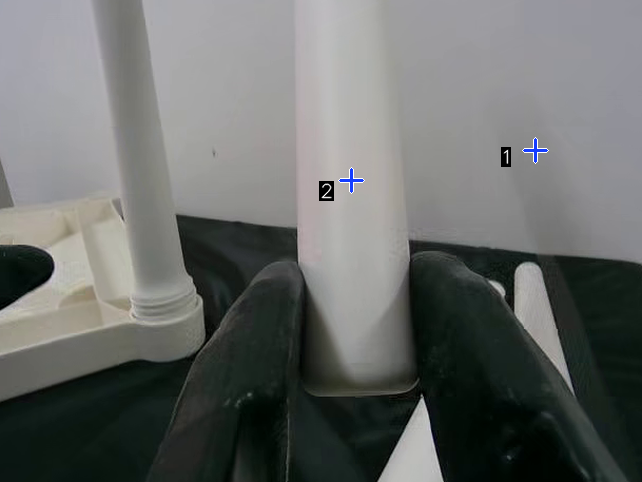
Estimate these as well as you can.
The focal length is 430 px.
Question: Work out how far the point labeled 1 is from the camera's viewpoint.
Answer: 17.6 inches.

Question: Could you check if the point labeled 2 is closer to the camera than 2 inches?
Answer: No.

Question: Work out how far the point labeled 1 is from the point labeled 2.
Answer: 16.8 inches.

